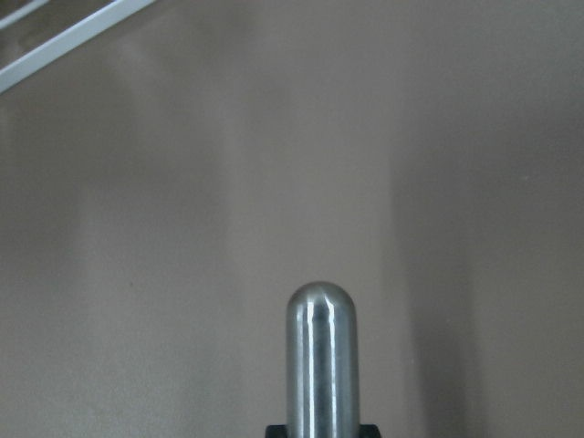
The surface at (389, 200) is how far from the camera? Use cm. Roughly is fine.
23 cm.
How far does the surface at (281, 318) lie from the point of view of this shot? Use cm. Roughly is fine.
24 cm.
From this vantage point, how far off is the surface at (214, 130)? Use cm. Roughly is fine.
24 cm.
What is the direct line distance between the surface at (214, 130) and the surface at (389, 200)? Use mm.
104 mm.
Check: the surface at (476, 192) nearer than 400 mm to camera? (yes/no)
Yes.
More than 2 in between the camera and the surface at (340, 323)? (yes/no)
Yes.
